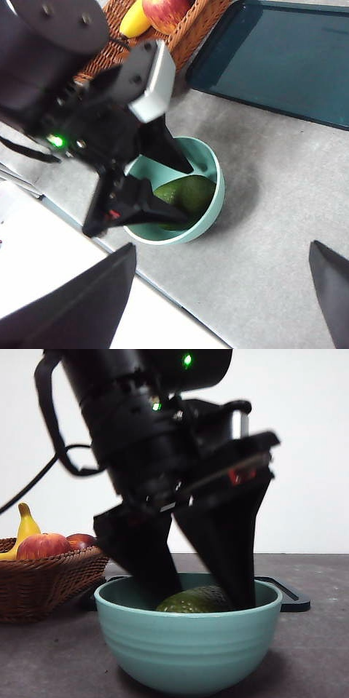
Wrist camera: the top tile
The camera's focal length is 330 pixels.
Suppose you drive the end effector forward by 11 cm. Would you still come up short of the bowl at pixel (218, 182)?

Yes

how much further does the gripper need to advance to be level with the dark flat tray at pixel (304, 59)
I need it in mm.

323 mm

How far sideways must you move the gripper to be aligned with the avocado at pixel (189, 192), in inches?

Left: 1.3 in

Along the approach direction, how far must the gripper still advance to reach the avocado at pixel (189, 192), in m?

0.197 m

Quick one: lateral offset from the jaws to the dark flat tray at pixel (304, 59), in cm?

Right: 10.0 cm

